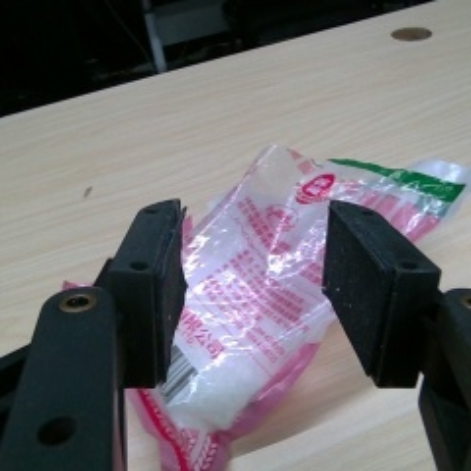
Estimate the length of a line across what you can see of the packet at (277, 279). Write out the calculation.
Physical size ≈ 9.1 cm
Edges: (206, 215), (328, 324)
Apparent size = √((328 - 206)² + (324 - 215)²) = 164 px
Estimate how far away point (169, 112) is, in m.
0.472
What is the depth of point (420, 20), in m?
0.577
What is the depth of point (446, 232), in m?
0.294
